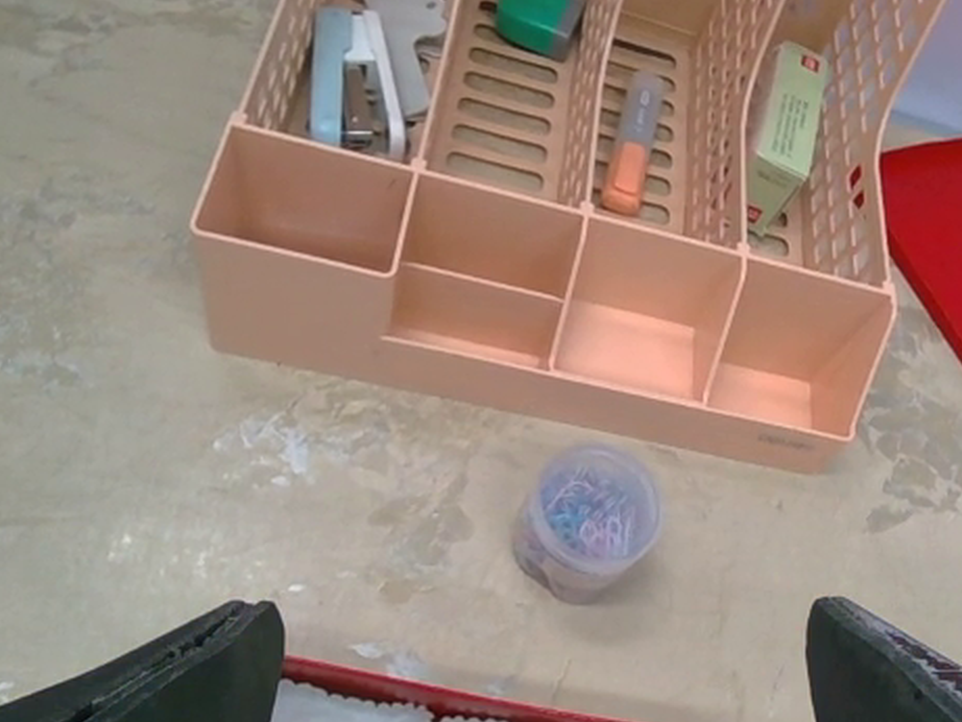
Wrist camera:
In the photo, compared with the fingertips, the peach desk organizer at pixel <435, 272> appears higher.
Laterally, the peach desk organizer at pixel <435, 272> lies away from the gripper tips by 6 centimeters to the left.
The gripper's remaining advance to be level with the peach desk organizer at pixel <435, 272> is 27 centimeters.
